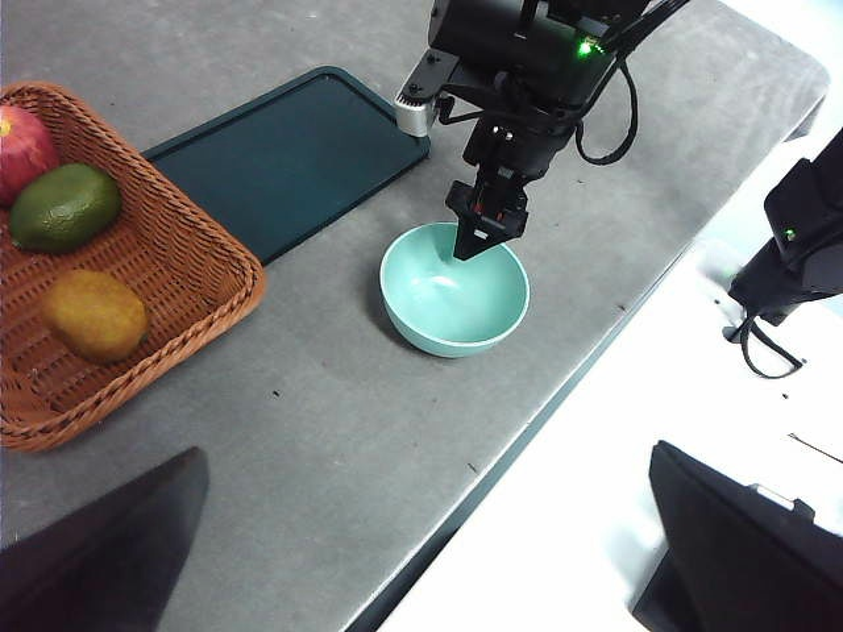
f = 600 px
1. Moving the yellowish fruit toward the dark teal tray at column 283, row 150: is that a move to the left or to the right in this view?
right
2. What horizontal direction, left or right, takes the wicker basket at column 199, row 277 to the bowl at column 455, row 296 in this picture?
right
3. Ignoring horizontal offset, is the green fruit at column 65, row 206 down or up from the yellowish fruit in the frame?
up
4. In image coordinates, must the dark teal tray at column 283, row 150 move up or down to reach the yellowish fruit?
down
